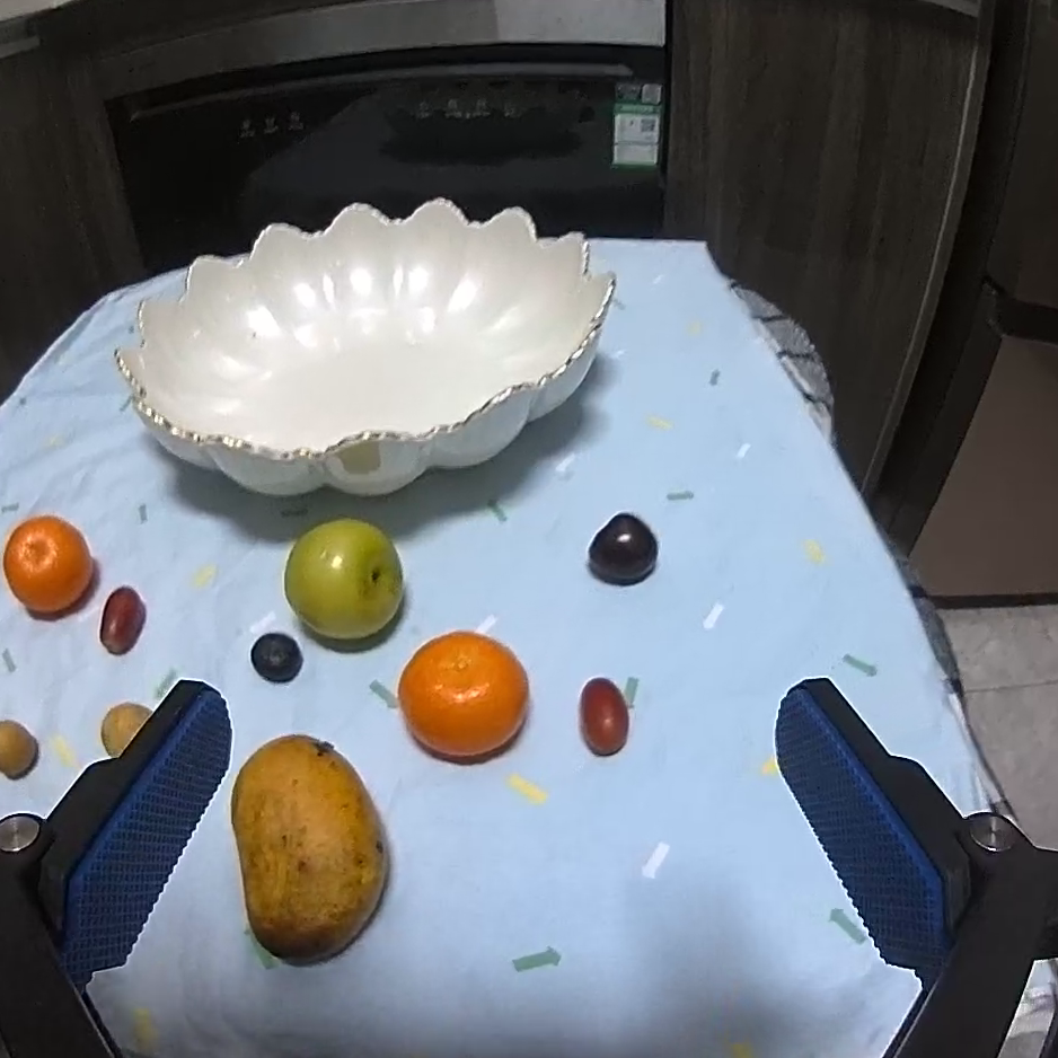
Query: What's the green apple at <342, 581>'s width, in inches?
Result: approximately 1.9 inches
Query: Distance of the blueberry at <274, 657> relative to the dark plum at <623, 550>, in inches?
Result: approximately 5.9 inches
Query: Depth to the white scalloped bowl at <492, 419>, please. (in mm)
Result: approximately 294 millimeters
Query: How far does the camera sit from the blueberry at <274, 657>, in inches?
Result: approximately 10.3 inches
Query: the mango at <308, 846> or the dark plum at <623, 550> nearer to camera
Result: the mango
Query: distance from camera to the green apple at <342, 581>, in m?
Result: approximately 0.257 meters
